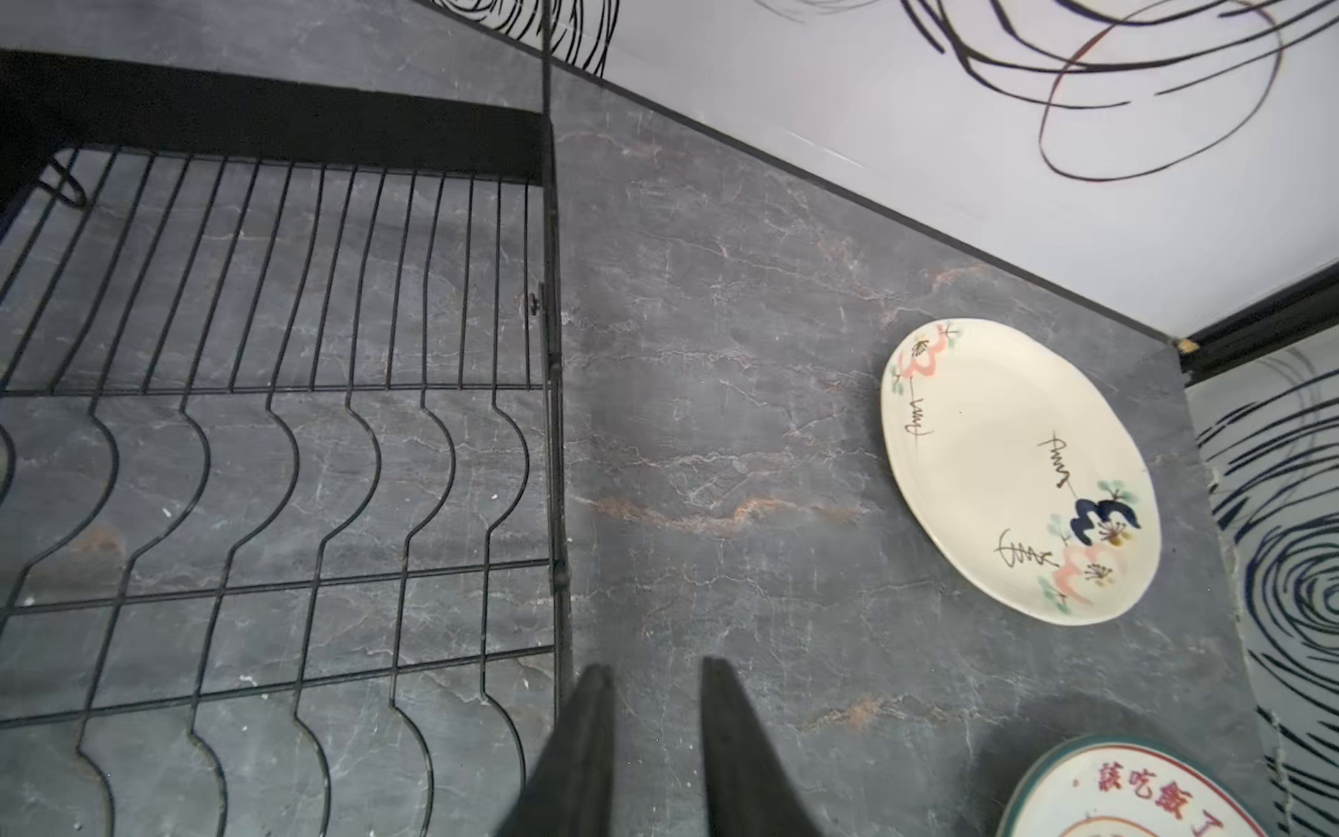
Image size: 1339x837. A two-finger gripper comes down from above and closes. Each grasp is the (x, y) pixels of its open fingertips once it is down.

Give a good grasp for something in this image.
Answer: [[527, 621], [591, 614]]

